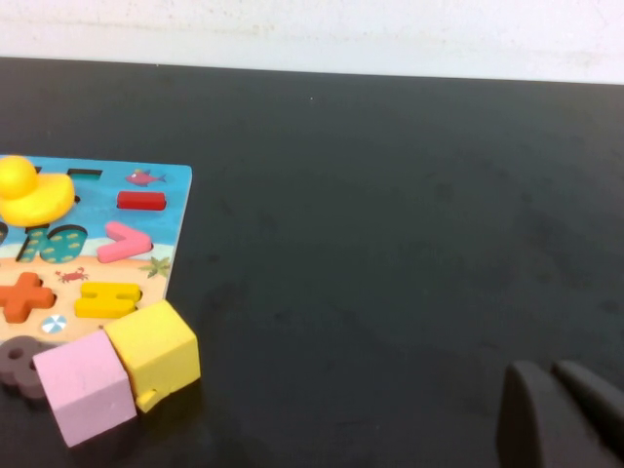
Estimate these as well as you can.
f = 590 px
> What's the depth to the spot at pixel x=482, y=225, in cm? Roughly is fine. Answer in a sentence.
From the lens, the spot at pixel x=482, y=225 is about 43 cm away.
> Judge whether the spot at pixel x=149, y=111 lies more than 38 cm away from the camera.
yes
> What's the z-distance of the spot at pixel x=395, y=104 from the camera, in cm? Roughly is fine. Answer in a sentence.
The spot at pixel x=395, y=104 lies at roughly 56 cm from the camera.
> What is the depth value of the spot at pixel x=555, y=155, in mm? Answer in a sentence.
The range from the camera to the spot at pixel x=555, y=155 is 511 mm.
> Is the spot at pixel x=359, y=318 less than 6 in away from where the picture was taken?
no
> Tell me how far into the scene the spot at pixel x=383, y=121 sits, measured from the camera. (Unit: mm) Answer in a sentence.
The spot at pixel x=383, y=121 appears at a camera distance of 534 mm.
